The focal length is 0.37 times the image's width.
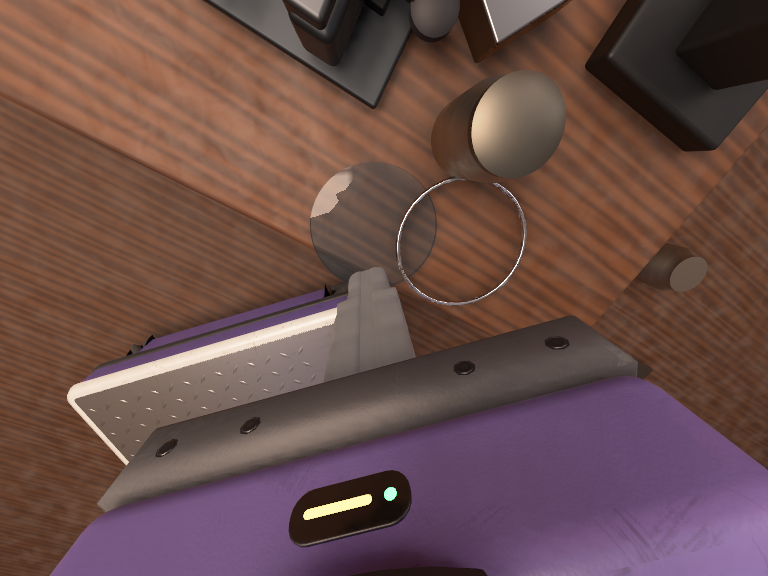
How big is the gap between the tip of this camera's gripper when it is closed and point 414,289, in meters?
0.228

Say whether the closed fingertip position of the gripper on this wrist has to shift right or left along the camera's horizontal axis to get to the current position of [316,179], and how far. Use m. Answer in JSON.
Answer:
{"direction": "left", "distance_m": 0.073}

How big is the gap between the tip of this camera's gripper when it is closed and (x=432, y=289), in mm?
255

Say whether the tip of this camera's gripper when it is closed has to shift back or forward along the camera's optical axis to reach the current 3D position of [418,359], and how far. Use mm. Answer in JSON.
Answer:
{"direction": "back", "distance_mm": 111}

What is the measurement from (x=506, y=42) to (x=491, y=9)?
0.042 metres

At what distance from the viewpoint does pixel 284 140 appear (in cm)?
34.5

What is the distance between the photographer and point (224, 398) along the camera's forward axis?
0.512 meters

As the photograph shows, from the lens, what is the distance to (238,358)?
1.588ft

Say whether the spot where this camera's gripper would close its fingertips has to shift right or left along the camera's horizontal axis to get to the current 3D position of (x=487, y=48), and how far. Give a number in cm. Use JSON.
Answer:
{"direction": "right", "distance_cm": 10.7}

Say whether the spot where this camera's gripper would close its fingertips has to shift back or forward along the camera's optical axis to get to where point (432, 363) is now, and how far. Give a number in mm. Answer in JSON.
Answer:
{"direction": "back", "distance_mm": 114}

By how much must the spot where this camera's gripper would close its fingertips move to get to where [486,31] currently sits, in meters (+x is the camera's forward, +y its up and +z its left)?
(0.094, 0.236, -0.102)

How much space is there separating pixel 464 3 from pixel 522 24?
0.062 meters

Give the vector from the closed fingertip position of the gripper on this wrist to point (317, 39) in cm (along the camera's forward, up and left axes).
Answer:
(6.0, 20.1, 4.6)

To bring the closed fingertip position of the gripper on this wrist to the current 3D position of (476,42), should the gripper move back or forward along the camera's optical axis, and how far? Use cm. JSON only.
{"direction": "forward", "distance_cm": 11.8}

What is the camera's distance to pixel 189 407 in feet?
1.685

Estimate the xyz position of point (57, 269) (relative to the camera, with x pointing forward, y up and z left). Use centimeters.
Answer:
(59.7, 3.6, 64.2)

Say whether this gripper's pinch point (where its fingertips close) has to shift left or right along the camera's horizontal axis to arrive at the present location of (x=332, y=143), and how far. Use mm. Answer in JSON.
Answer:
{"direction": "left", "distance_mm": 52}

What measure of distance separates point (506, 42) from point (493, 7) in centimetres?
4.2

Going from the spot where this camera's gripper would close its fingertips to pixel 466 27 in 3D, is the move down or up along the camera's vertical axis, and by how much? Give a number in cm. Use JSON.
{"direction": "up", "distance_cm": 26.3}

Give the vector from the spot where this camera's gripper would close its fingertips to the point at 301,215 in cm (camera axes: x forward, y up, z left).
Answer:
(19.2, 9.0, 9.5)
